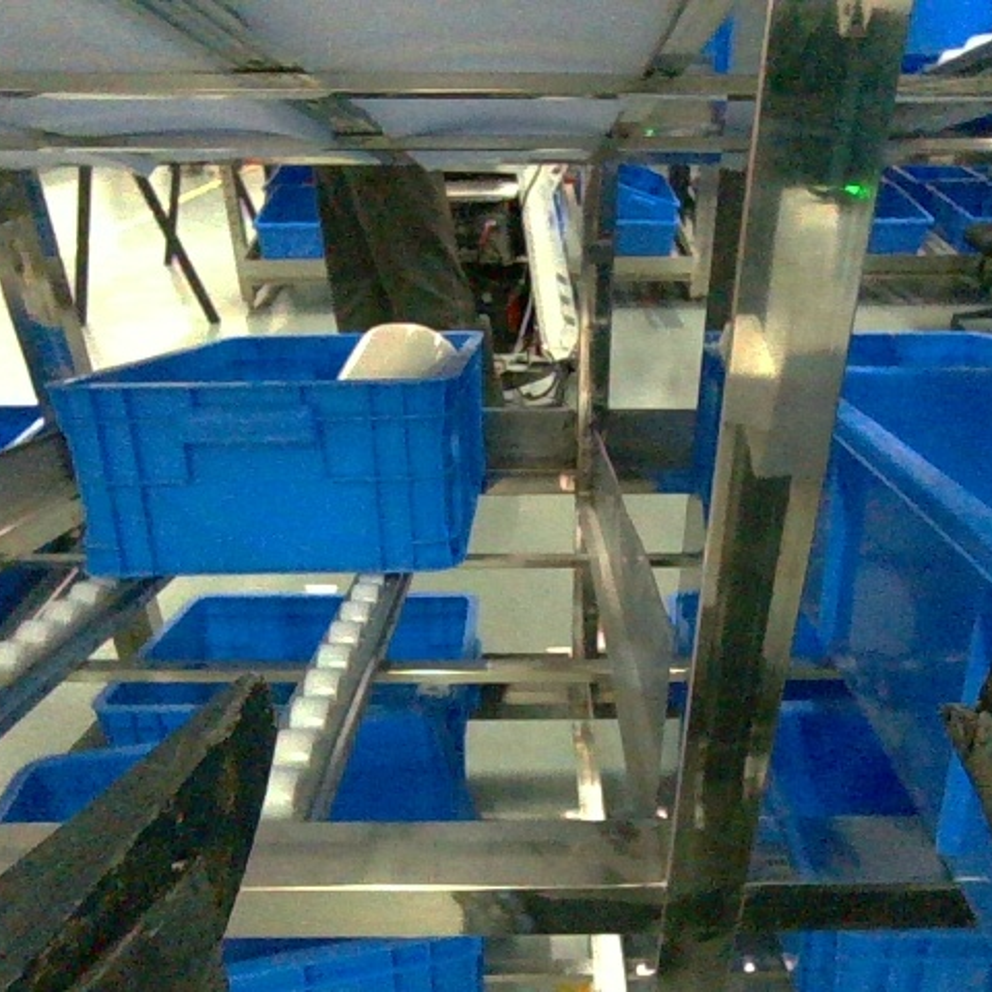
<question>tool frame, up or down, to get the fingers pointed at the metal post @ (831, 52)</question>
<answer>up</answer>
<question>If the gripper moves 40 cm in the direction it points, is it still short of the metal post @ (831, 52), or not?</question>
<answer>No</answer>
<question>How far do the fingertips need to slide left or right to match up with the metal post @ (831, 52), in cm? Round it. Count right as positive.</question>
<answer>+7</answer>
